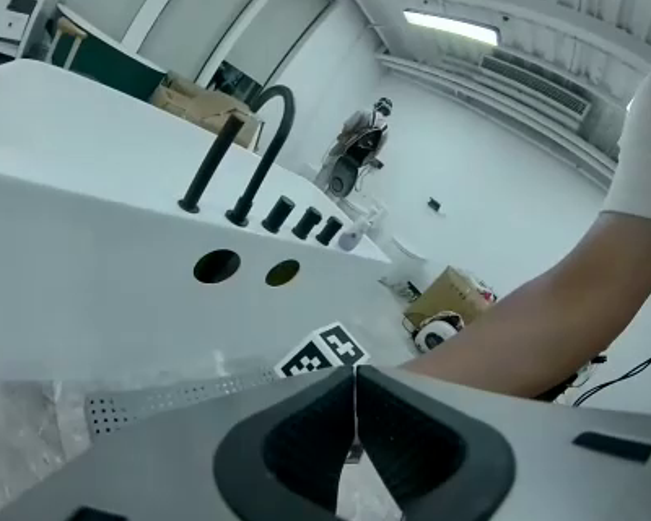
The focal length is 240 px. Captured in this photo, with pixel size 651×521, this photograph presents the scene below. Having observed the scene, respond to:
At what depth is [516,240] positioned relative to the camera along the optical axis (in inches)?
91.89

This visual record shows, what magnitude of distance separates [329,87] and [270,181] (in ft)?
10.832

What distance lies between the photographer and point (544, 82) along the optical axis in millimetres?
1513

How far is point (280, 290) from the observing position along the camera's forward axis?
74.9cm

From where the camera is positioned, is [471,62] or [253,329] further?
[471,62]

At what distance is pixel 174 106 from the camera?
1.437 meters

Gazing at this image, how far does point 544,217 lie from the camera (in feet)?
7.017

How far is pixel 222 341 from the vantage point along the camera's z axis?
75.5 cm

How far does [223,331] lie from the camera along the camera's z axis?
72.5 centimetres

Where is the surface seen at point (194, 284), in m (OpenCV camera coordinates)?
(-0.296, 0.054, 0.530)

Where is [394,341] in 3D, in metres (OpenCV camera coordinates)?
(0.518, 0.620, 1.780)

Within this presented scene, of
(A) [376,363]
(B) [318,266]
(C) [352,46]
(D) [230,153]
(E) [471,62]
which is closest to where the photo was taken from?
(B) [318,266]

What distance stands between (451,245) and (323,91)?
2912mm

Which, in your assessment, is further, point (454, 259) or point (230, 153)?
point (454, 259)

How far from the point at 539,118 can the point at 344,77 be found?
9.175ft

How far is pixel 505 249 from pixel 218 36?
4.250 m

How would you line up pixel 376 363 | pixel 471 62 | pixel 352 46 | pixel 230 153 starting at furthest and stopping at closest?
pixel 352 46 → pixel 471 62 → pixel 376 363 → pixel 230 153

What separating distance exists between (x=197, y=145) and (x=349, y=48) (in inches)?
143.24

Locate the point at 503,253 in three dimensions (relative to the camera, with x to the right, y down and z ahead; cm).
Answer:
(205.7, -7.3, 242.3)

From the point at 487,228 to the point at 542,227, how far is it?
25.64 inches

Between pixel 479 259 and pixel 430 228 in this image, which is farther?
pixel 430 228

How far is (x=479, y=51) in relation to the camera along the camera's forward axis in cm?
203.6

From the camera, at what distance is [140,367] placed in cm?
60.2
